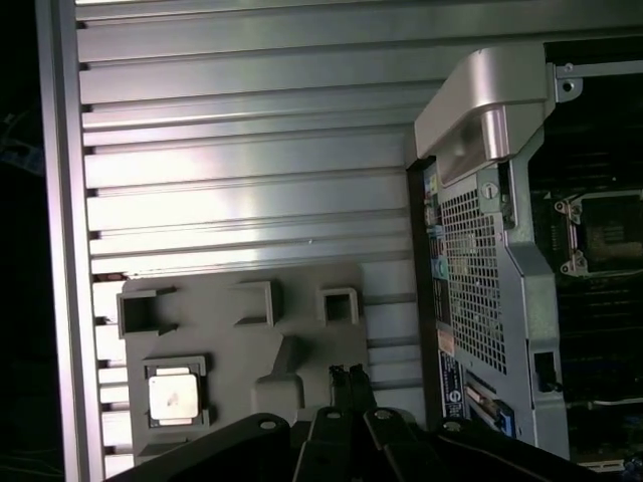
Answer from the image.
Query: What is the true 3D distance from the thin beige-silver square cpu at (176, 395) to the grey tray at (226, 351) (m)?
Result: 0.055
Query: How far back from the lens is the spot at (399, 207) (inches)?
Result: 14.4
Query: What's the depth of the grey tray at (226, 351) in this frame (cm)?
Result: 35.7
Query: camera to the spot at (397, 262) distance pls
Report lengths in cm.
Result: 36.5
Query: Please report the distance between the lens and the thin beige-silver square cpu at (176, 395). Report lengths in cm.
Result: 34.2
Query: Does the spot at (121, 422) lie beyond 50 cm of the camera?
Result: No.
